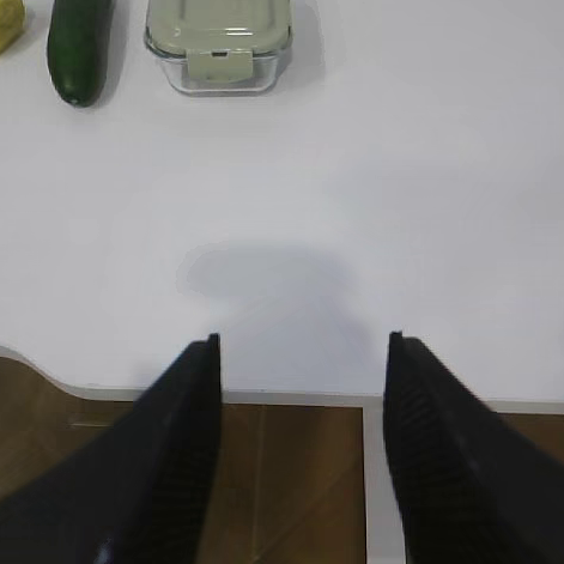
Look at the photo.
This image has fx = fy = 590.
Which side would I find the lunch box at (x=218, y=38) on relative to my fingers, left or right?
Left.

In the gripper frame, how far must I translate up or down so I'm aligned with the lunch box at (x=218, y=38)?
4.0 cm up.

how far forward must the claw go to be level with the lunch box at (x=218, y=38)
34.1 cm.

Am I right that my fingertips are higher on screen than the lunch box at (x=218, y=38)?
No.

